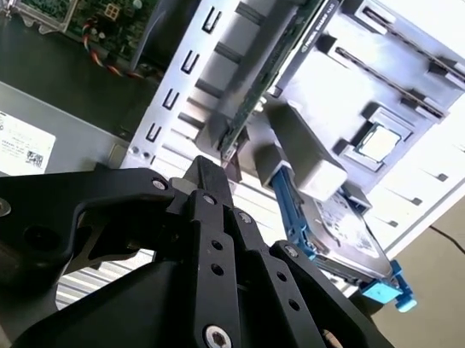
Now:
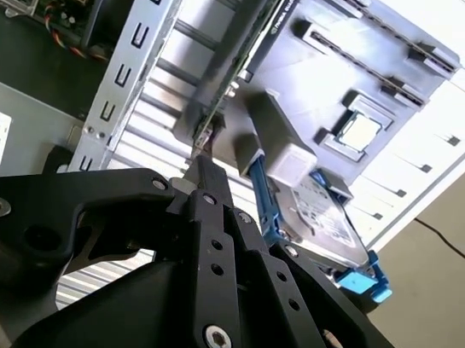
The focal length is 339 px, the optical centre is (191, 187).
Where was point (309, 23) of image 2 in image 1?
[334, 39]
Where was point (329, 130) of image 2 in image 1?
[349, 141]
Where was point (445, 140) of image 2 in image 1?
[462, 150]
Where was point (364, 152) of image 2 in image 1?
[383, 162]
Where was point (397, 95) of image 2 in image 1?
[418, 108]
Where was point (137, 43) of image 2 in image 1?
[187, 69]
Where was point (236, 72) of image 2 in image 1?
[266, 88]
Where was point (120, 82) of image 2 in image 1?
[168, 105]
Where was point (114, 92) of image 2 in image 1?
[161, 114]
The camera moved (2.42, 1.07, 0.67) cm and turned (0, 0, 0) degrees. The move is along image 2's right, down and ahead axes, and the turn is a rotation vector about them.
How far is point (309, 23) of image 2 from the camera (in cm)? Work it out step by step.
Same point in image 1: (334, 39)
Lens distortion: small
With the camera's turn undone = (334, 39) rotated by (0, 0, 0) degrees = (334, 39)
Parallax in x = 334 - 309 = 25 px
Pixels from centre = 334 - 191 = 143 px
Depth = (focal length * move right - pixels from centre * move ahead) / parallax = (339 * 2.42 - 143 * 0.67) / 25 = (820.38 - 95.81) / 25 = 724.57 / 25 = 29.0 cm
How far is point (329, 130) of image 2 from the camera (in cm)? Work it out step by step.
Same point in image 1: (349, 141)
Lens distortion: small
With the camera's turn undone = (349, 141) rotated by (0, 0, 0) degrees = (349, 141)
Parallax in x = 349 - 329 = 20 px
Pixels from centre = 349 - 191 = 158 px
Depth = (focal length * move right - pixels from centre * move ahead) / parallax = (339 * 2.42 - 158 * 0.67) / 20 = (820.38 - 105.86) / 20 = 714.52 / 20 = 35.7 cm
